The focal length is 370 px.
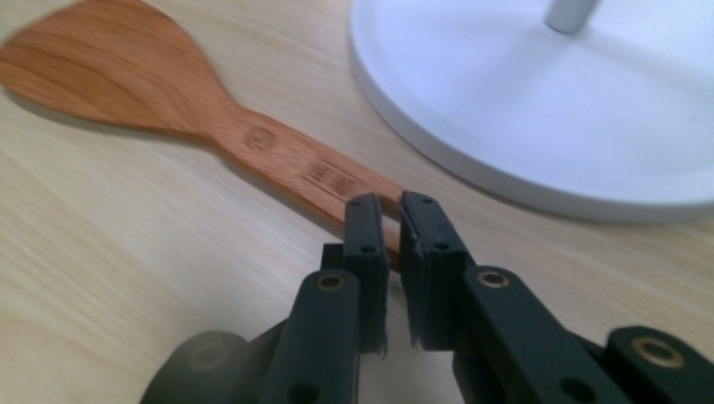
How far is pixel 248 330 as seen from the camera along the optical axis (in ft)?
0.36

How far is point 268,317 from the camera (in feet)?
0.37

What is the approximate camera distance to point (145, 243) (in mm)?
127

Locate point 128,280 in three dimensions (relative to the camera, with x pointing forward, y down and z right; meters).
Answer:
(0.120, 0.026, -0.075)

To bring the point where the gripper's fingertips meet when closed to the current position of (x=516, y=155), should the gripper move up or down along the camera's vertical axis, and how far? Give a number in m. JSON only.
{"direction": "up", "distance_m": 0.023}

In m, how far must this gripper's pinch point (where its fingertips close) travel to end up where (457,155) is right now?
0.04

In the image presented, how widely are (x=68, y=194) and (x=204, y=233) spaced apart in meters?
0.06

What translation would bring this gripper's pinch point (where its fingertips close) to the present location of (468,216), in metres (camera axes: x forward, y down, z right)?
(0.020, -0.001, 0.032)

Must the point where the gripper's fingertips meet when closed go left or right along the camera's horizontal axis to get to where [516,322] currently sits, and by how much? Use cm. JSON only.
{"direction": "right", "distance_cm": 1.7}

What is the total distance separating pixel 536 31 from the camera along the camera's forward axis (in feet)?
0.57

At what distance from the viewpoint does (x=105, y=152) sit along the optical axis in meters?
0.15

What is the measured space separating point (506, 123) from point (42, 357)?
172 mm

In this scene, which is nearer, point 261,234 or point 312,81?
point 261,234

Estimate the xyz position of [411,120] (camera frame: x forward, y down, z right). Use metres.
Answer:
(0.143, -0.032, 0.022)

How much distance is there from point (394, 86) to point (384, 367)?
0.11 m

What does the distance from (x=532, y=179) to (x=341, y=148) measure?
0.07m

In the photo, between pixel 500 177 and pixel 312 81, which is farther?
pixel 312 81

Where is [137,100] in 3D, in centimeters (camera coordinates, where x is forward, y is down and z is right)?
(15.6, -4.3, -9.4)

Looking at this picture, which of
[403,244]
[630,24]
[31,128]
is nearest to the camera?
[403,244]

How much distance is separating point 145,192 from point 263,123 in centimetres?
5.2

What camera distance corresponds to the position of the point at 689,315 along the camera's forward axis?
0.373 ft

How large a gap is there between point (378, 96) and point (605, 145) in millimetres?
89

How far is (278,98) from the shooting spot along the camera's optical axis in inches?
6.46

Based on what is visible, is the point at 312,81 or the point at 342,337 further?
the point at 312,81

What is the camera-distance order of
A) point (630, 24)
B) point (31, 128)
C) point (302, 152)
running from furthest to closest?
1. point (630, 24)
2. point (31, 128)
3. point (302, 152)

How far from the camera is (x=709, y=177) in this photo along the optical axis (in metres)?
0.13

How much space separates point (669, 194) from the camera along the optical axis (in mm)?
123
